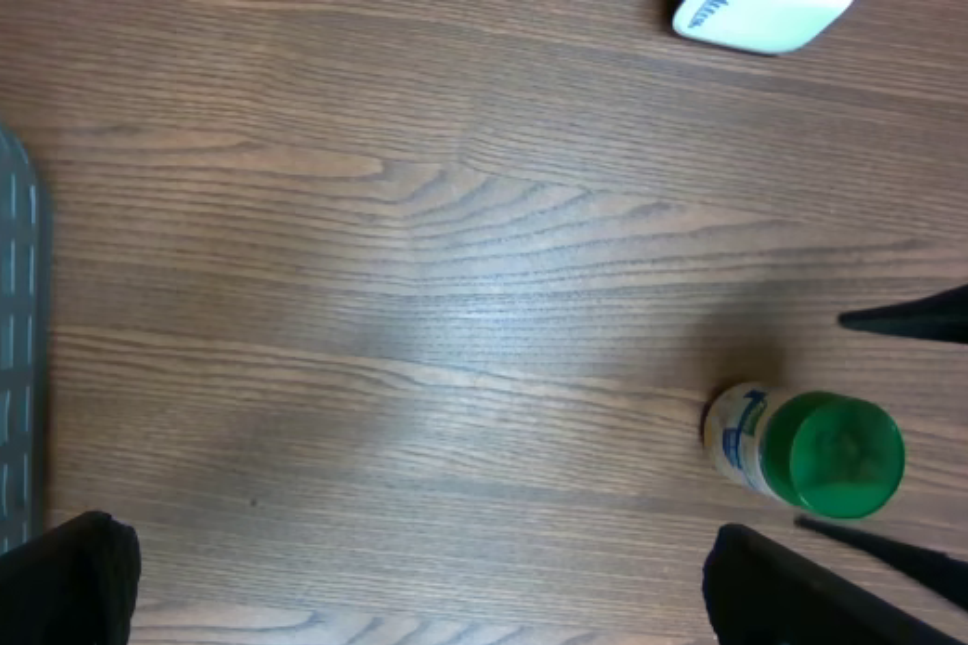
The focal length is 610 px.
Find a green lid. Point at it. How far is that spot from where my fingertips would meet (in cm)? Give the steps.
Where the fingertips would meet: at (412, 550), depth ≈ 9.5 cm
Green lid: at (833, 448), depth ≈ 29.4 cm
Ahead = object depth − fingertip depth = 29.4 − 9.5 = 19.9 cm
Right of the fingertips ≈ 20.5 cm
Down from the fingertips ≈ 2.1 cm
Straight-line distance = √(ahead² + right² + down²) = √(19.9² + 20.5² + 2.1²) = 28.6 cm
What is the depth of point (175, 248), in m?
0.360
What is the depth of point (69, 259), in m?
0.355
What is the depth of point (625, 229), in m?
0.385
